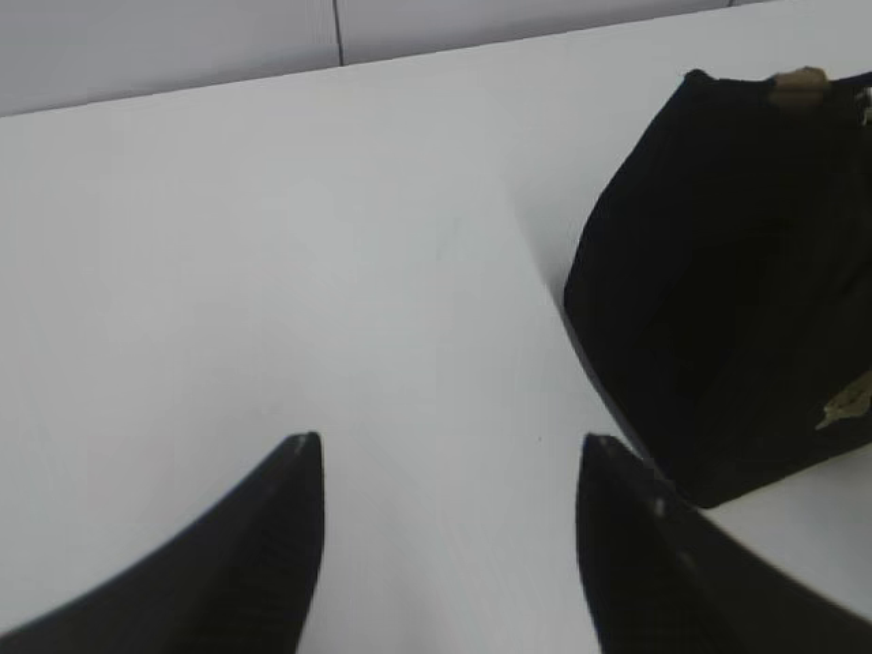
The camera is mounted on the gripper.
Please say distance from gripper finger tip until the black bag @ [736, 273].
It's 7 in.
